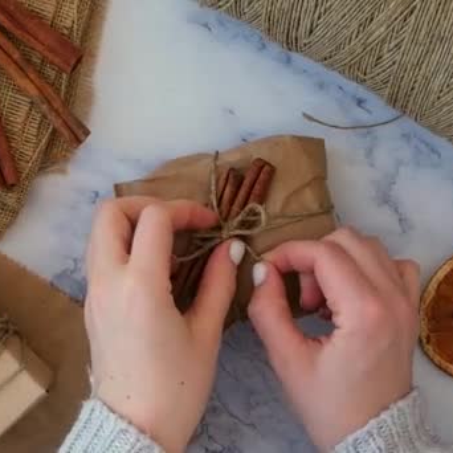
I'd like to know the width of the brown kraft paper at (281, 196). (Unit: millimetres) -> ~104 millimetres
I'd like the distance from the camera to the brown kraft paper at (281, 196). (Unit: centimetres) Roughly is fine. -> ~72 centimetres
